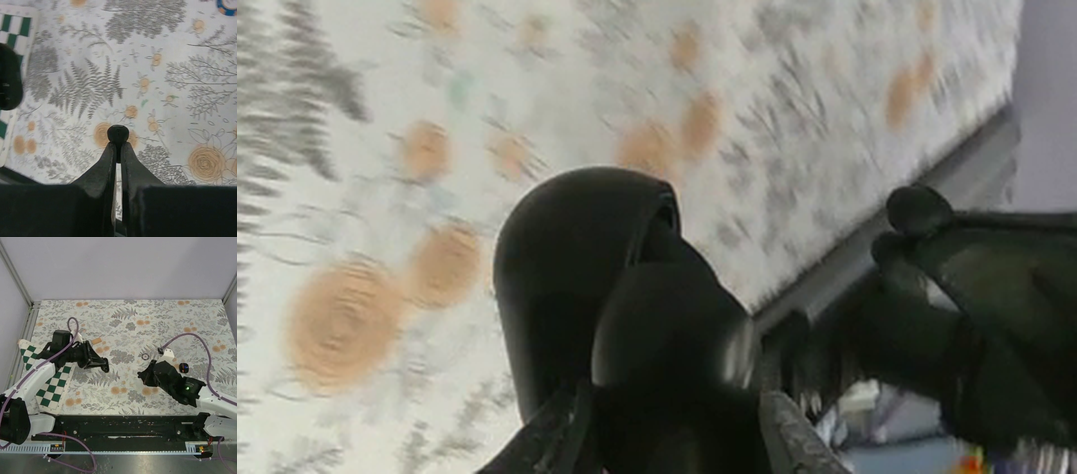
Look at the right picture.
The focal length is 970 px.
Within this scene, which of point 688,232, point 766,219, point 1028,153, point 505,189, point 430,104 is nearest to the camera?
point 430,104

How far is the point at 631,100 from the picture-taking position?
0.378 m

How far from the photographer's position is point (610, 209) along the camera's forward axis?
13.7 centimetres

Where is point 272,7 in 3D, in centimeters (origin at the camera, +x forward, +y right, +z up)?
(24.8, -9.7, 5.7)

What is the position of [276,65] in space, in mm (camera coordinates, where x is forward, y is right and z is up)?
(252, -97, 43)

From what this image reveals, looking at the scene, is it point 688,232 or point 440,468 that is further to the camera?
point 688,232

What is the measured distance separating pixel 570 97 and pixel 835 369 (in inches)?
12.02

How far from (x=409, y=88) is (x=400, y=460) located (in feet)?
0.400

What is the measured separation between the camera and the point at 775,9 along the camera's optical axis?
449 millimetres

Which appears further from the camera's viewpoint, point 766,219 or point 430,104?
point 766,219

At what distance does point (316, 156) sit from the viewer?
0.268 m

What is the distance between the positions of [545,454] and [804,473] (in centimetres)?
3.0

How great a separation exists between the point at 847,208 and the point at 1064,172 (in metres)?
0.349

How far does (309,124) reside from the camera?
264 mm

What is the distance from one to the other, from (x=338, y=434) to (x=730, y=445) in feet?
0.662

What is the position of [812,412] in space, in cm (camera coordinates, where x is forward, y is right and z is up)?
(57.1, 9.4, -10.5)

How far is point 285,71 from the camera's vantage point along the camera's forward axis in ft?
0.836

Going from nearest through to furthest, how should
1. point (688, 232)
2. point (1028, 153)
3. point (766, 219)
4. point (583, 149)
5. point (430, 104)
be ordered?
point (430, 104)
point (583, 149)
point (688, 232)
point (766, 219)
point (1028, 153)

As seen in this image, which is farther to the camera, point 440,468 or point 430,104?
point 440,468

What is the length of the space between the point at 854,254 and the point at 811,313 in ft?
0.178

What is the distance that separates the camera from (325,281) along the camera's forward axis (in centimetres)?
28.0

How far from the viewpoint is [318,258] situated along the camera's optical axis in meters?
0.276

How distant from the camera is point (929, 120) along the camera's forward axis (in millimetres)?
650
